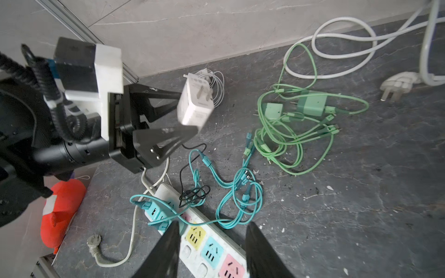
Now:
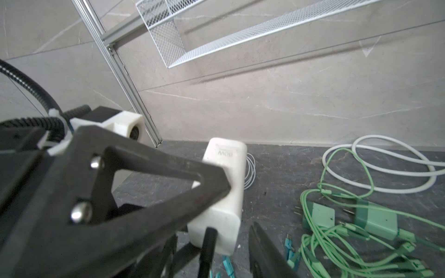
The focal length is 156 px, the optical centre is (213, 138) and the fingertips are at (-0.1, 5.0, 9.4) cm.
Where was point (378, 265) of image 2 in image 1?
[304, 135]
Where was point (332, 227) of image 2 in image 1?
[278, 118]
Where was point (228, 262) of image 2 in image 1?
[206, 159]
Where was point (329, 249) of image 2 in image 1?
[273, 133]
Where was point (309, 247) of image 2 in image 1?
[260, 136]
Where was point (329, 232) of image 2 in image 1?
[275, 122]
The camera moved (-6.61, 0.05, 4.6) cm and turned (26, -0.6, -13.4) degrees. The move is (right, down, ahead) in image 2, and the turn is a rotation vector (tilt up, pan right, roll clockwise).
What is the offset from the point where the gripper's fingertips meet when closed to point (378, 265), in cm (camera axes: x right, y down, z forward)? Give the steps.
Same point in image 1: (304, 135)
Lens distortion: small
Without the rotation = (304, 135) rotated by (-26, 0.6, 13.4) degrees = (308, 236)
Shift in x = 308 − 378 = -70 px
Pixels from centre = 308 − 213 = 95 px
Depth = (focal length × move right − pixels from centre × move ahead) / shift = (156 × (-6.61) − 95 × 4.6) / (-70) = (-1031.16 − 437) / (-70) = -1468.16 / (-70) = 21.0 cm
Right of the camera ≈ 22.3 cm
Down from the camera ≈ 15.9 cm
From the fingertips = (right, down, depth) − fingertips = (22.3, 15.9, 21.0) − (-0.1, 5.0, 9.4) = (22.4, 10.9, 11.6) cm
Between the fingers? no
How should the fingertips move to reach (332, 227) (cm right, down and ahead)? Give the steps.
Same point in image 1: (278, 118)
Lens distortion: small
Without the rotation = (278, 118) rotated by (-26, 0.6, 13.4) degrees = (279, 208)
Shift in x = 279 − 332 = -53 px
Pixels from centre = 279 − 213 = 66 px
Depth = (focal length × move right − pixels from centre × move ahead) / shift = (156 × (-6.61) − 66 × 4.6) / (-53) = (-1031.16 − 303.6) / (-53) = -1334.76 / (-53) = 25.2 cm
Right of the camera ≈ 19.5 cm
Down from the camera ≈ 13.5 cm
From the fingertips = (right, down, depth) − fingertips = (19.5, 13.5, 25.2) − (-0.1, 5.0, 9.4) = (19.6, 8.5, 15.8) cm
Between the fingers? no
